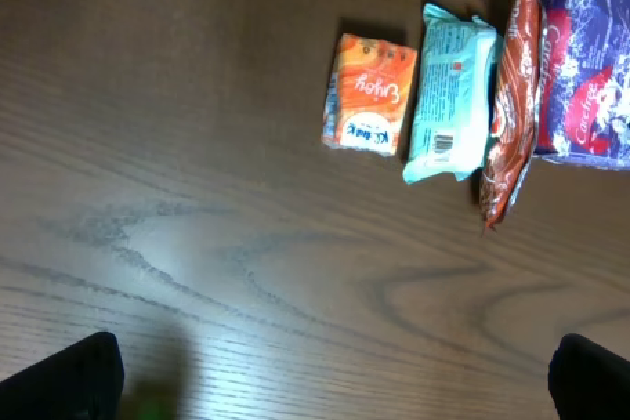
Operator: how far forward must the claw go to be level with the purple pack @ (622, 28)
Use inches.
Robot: 10.0in.
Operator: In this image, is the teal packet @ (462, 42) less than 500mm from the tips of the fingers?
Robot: Yes.
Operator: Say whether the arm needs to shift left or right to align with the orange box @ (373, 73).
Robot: Right.
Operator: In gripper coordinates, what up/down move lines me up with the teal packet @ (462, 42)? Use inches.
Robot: 1.4in up.
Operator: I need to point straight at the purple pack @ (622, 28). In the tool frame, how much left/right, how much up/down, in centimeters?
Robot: 19.7cm to the right / 4.4cm up.
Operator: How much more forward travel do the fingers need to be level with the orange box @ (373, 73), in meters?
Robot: 0.233m.
